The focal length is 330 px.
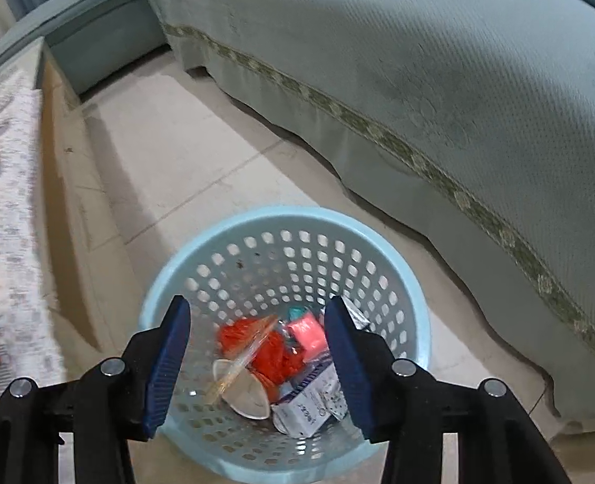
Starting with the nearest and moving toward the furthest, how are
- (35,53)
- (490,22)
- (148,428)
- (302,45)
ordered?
(148,428)
(490,22)
(302,45)
(35,53)

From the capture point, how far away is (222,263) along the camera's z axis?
36.3cm

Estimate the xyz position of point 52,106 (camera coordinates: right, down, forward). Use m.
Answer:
(-0.562, -0.315, 0.548)

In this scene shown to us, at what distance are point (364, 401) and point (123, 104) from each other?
48.08 inches

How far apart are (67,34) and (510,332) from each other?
1.520 m

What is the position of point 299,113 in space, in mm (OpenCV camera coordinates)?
(8, -251, 602)

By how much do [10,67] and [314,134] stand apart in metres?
0.866

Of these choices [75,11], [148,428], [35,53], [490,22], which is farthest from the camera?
[75,11]

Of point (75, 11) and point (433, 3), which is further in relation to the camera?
point (75, 11)

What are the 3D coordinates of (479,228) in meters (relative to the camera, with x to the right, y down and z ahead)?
(0.249, -0.016, 0.392)

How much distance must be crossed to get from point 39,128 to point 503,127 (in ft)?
1.744

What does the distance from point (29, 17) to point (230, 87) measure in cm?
138.7

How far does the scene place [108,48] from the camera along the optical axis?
0.949 metres

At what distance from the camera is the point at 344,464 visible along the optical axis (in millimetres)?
209

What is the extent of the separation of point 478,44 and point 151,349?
0.354 meters

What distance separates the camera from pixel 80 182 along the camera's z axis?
497mm

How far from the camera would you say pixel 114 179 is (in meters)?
0.768

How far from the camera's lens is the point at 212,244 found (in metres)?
0.336

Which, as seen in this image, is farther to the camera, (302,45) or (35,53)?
(35,53)

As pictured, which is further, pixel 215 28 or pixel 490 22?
pixel 215 28

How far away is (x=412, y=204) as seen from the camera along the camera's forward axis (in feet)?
1.624

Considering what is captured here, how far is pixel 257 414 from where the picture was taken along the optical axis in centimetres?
36.3

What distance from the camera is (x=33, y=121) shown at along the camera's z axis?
0.287 meters
